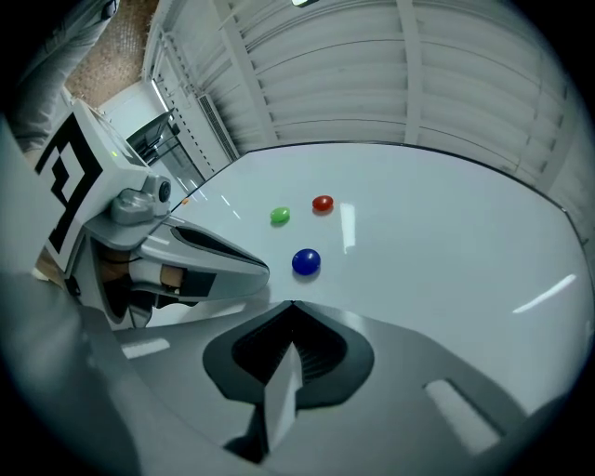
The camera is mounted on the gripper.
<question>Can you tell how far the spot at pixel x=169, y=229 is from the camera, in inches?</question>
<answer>Roughly 3.6in.</answer>
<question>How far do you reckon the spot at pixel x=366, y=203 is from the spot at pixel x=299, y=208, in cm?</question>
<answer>Roughly 9.5cm.</answer>
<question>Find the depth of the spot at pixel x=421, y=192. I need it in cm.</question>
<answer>Roughly 15.6cm.</answer>
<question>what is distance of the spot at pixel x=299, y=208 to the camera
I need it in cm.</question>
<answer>Roughly 20.9cm.</answer>
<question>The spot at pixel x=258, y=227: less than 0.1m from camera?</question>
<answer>No.</answer>
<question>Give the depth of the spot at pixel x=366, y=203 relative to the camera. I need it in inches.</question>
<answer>Roughly 6.9in.</answer>
